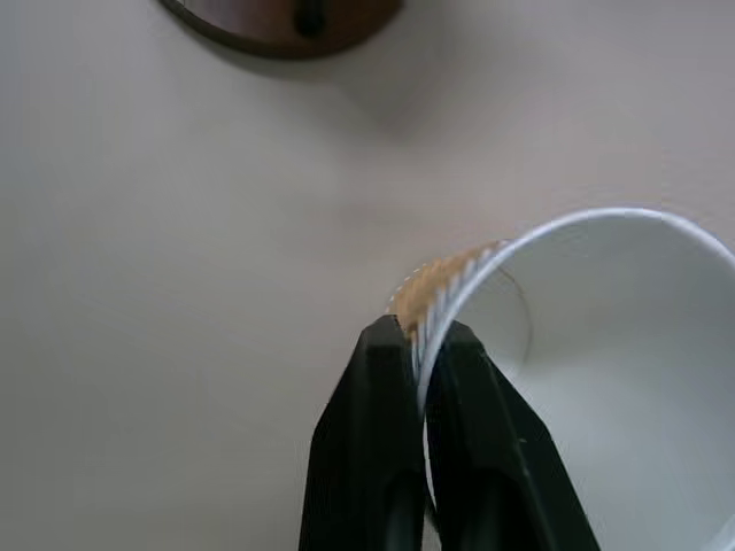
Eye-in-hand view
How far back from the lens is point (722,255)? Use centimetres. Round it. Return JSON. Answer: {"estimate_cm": 7}
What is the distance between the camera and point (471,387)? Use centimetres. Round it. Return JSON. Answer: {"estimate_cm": 7}
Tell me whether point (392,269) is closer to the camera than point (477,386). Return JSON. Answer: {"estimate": false}
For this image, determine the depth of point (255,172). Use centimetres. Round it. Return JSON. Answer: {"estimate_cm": 16}
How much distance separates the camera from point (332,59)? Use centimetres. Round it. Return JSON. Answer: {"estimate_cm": 16}
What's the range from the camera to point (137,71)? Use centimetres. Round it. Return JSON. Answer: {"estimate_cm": 15}
